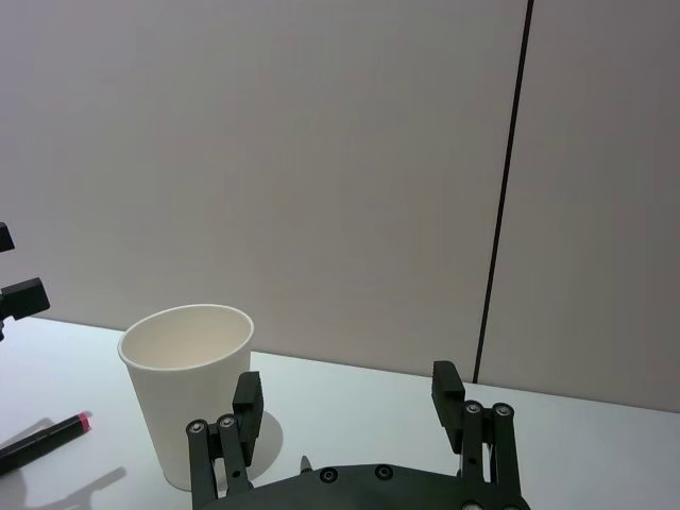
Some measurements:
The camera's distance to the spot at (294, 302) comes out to 45.3 cm.
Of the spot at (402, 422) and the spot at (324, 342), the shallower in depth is the spot at (402, 422).
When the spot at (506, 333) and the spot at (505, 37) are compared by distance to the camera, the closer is the spot at (505, 37).
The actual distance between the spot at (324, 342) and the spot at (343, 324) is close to 3.3 cm.
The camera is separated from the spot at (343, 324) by 44.8 cm.
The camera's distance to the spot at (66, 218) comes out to 48.3 cm.
